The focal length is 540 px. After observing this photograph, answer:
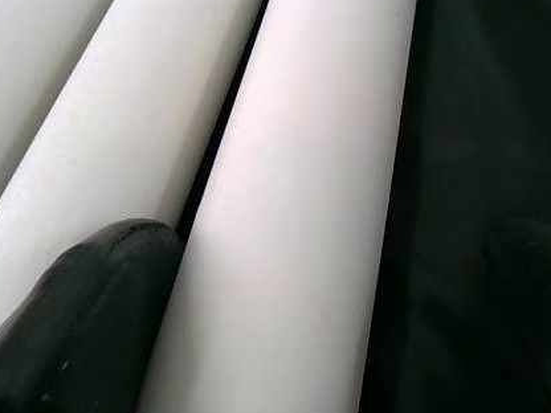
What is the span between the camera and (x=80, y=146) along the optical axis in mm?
97

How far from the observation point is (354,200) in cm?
9.4

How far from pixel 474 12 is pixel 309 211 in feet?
0.27

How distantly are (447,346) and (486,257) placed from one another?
1.9 cm

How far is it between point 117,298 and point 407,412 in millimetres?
55

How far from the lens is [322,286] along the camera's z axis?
8.6 centimetres

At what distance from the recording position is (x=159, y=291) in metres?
0.09

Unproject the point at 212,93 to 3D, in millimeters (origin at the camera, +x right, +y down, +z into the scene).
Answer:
(-13, -24, 111)

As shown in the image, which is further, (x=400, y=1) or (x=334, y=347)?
(x=400, y=1)

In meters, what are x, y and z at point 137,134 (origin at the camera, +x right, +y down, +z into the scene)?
(-0.026, -0.014, 0.100)

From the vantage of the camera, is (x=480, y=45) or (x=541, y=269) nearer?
(x=541, y=269)

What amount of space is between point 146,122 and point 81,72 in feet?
0.06

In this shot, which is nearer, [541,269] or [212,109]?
[541,269]

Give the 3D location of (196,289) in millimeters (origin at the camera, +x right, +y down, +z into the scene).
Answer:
(-13, 13, 88)

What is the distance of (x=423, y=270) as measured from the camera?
0.358ft

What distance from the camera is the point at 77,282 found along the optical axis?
0.07m

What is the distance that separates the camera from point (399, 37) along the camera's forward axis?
0.366ft

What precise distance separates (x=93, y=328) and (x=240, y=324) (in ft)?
0.08

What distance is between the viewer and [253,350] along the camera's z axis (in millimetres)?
80

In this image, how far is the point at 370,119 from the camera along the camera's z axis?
0.334 ft
